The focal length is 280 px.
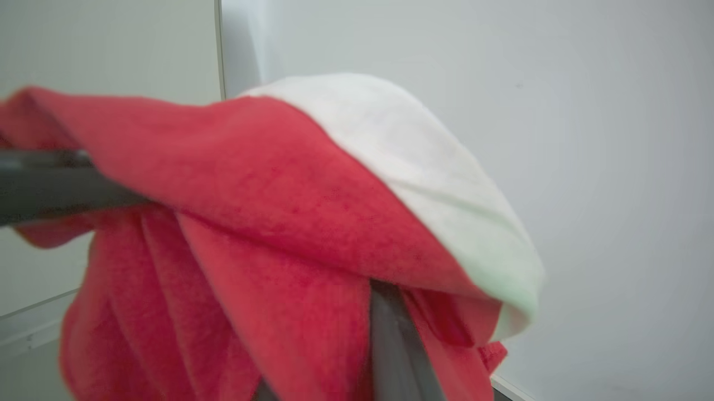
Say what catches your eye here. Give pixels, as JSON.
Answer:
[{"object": "draped clothing", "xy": [289, 223]}]

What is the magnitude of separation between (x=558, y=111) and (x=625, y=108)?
74mm

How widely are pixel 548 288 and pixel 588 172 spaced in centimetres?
20.0

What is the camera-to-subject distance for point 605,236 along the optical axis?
1.228 feet

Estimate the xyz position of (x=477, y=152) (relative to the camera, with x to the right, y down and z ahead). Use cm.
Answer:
(20.9, -12.0, 46.2)

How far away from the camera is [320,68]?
651mm

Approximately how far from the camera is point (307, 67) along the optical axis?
68.0cm

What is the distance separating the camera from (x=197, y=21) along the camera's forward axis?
0.567 m

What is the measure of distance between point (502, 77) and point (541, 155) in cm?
13.2

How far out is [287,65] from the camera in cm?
72.9

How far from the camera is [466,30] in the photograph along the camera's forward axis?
41.3cm

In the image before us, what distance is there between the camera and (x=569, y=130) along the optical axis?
1.201 feet

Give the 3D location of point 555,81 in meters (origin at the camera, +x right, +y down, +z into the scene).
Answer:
(0.275, -0.195, 0.359)

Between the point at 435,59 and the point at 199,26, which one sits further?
the point at 199,26

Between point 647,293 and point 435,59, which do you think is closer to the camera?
point 647,293

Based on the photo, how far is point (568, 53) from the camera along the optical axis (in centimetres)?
33.9

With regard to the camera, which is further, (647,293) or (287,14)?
(287,14)
